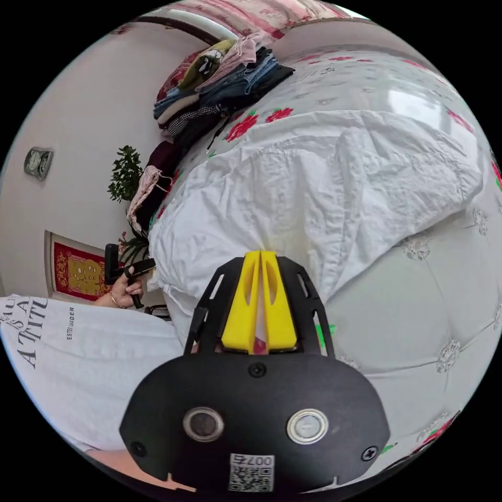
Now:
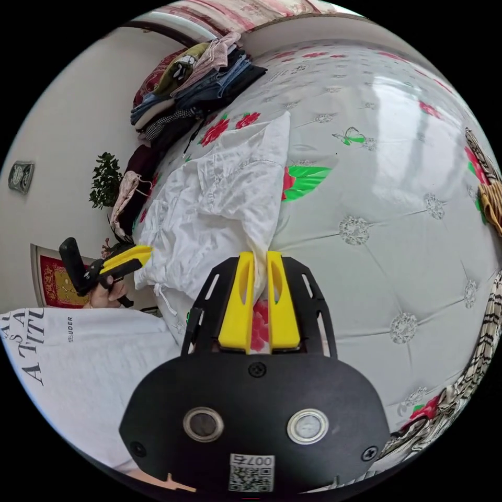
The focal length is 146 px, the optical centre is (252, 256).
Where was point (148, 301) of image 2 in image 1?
[158, 299]
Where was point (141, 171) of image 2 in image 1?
[162, 166]
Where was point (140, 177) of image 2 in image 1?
[161, 172]
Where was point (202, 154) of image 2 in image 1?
[227, 149]
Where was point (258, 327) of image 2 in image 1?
hidden
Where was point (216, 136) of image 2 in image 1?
[244, 131]
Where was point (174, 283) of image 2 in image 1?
[188, 287]
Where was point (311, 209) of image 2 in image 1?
[365, 212]
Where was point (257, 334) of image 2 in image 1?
hidden
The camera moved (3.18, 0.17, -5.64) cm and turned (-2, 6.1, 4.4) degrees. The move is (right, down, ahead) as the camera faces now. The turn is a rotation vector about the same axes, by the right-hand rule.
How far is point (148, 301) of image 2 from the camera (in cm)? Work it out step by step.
In image 1: (158, 299)
Lens distortion: too large to triangulate
Depth by eye ≈ 218.2 cm
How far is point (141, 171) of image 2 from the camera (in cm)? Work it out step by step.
In image 1: (162, 166)
Lens distortion: too large to triangulate
Depth by eye ≈ 87.6 cm
